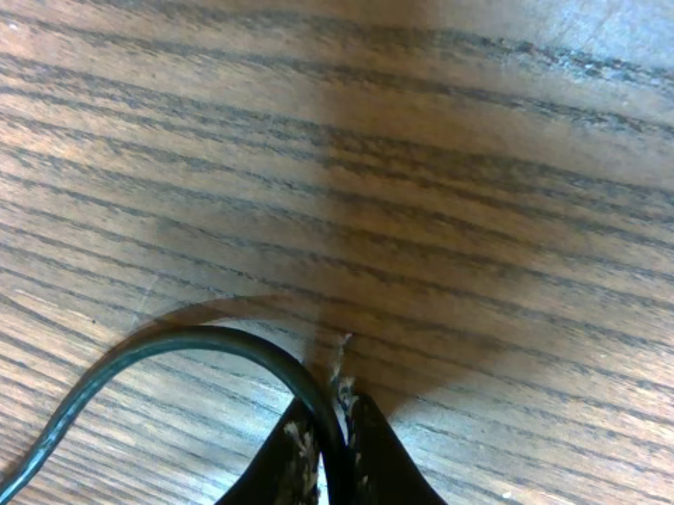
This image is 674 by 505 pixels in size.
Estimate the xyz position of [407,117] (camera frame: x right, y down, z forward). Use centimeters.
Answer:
(1.1, -2.2, 7.4)

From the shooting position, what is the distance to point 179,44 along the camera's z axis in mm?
74

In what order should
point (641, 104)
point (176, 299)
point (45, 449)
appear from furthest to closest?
point (45, 449) → point (176, 299) → point (641, 104)

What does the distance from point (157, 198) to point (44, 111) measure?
0.025 meters

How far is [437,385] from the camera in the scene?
0.300 ft

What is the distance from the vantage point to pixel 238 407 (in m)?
0.100

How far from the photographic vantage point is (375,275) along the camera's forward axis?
3.32 inches

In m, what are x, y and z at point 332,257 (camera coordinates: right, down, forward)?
(-0.001, 0.001, 0.084)

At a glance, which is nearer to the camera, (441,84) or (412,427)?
(441,84)

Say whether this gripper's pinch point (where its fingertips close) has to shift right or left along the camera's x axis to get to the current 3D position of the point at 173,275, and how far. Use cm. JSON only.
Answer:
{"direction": "left", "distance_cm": 3.1}

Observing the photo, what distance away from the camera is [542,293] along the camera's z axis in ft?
0.268

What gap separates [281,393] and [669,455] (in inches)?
3.15

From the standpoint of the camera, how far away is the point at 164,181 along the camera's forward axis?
8.3 centimetres

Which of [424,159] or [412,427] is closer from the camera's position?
[424,159]

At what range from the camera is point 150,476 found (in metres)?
0.112

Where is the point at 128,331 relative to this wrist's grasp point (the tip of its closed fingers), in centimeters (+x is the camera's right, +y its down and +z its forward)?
(-4.3, -1.7, 0.1)

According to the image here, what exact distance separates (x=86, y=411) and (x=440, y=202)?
94mm

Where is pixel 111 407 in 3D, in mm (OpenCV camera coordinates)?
(-52, 36, 105)

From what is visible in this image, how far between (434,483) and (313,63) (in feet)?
0.296

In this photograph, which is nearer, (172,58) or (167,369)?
(172,58)

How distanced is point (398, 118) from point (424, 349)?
44 mm

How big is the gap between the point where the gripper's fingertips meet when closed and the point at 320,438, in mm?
10

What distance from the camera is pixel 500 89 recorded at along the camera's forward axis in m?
0.070

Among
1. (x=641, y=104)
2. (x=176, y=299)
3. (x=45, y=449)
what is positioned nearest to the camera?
(x=641, y=104)

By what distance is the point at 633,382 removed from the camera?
0.086 m

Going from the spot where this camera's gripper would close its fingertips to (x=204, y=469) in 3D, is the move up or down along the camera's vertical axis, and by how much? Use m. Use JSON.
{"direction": "down", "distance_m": 0.018}

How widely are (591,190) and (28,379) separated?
12.4 cm
